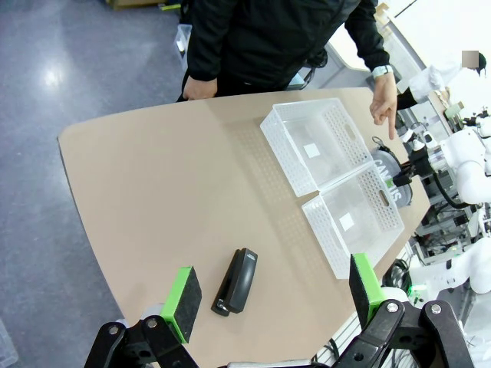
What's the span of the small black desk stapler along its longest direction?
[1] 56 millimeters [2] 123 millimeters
[2] 123 millimeters
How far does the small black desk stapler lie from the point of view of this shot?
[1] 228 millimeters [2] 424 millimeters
[2] 424 millimeters
